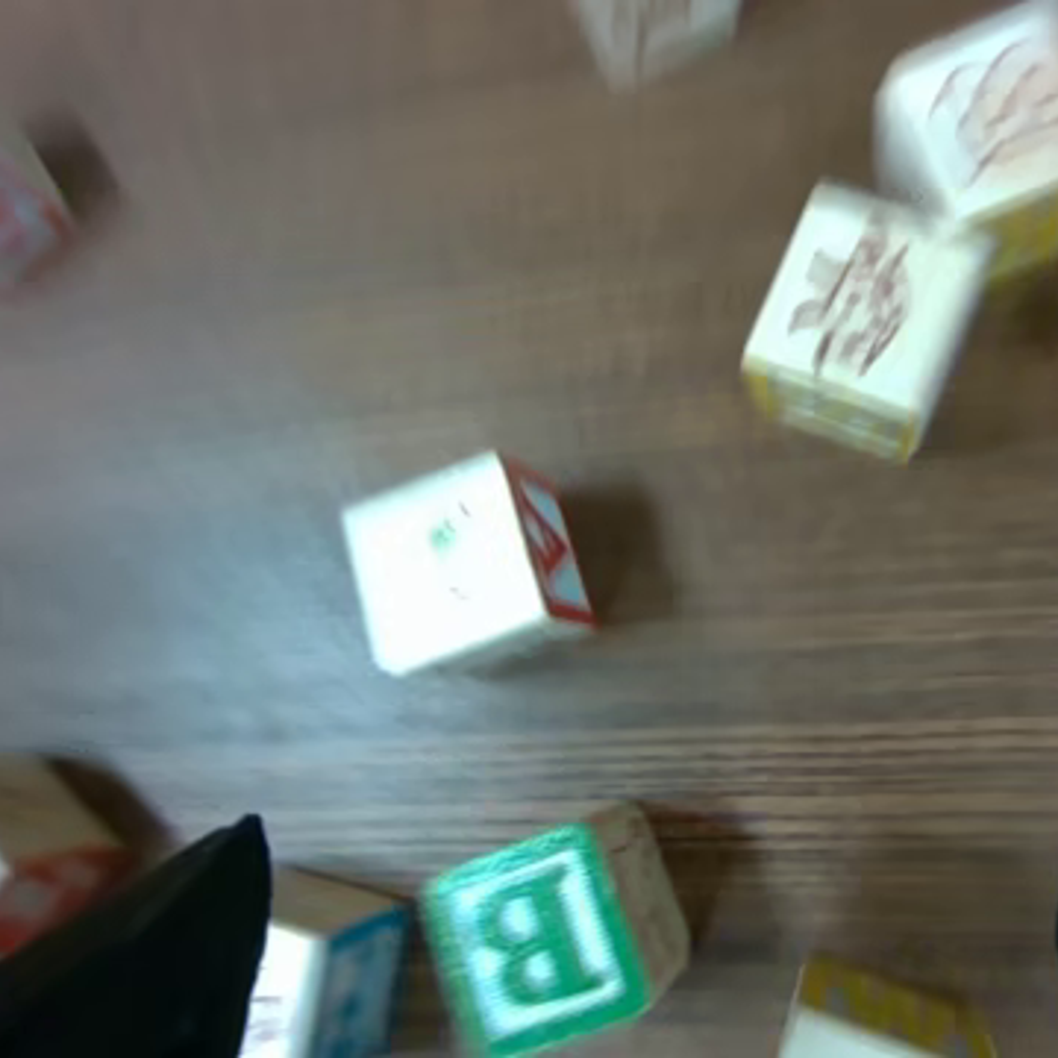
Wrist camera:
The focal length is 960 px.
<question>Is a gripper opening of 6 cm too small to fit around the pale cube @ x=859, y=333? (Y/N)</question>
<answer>N</answer>
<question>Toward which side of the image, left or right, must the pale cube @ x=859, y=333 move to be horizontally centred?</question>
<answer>left</answer>
